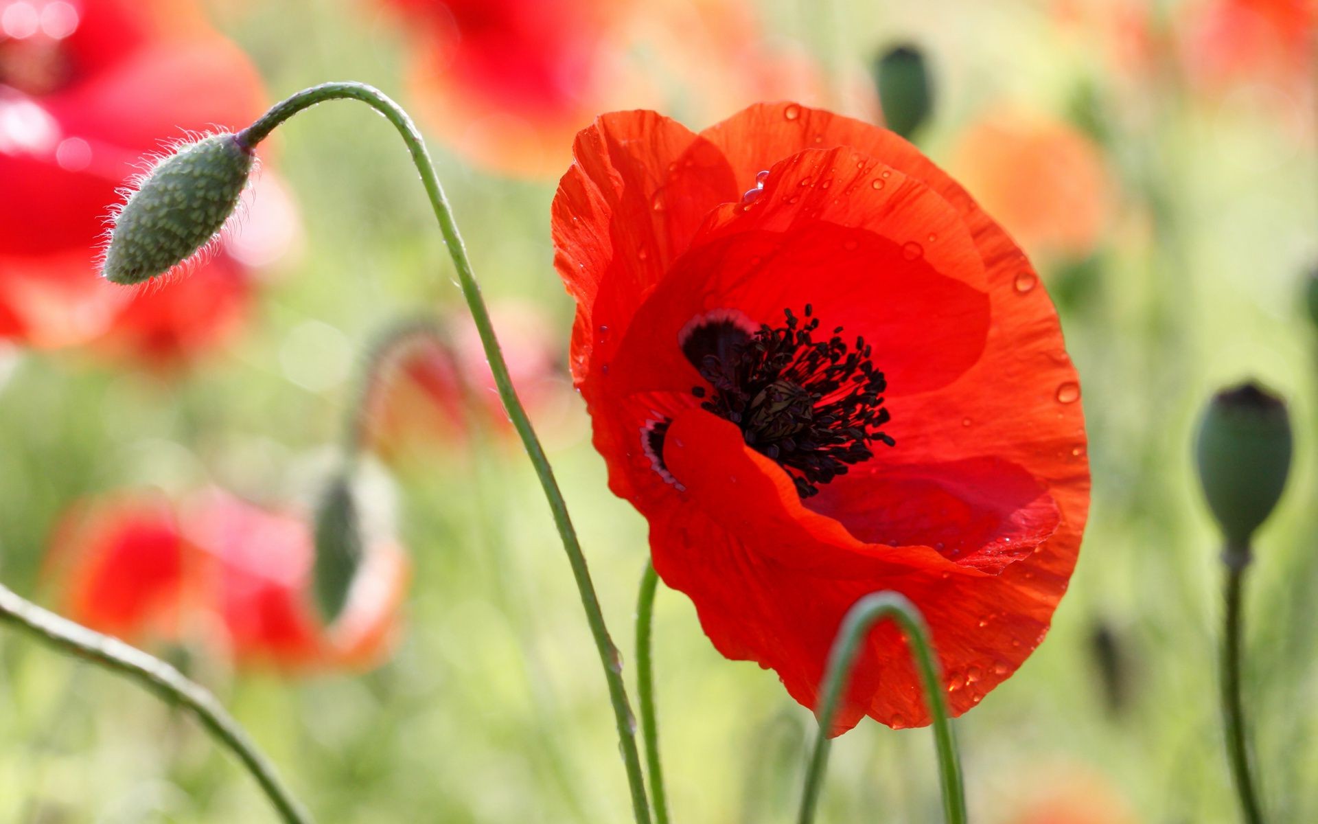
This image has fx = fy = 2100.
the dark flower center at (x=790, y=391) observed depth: 241mm.
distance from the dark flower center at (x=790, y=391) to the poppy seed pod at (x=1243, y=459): 51mm.
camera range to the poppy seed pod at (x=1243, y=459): 228mm.
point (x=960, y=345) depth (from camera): 224mm.
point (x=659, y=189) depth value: 211mm.
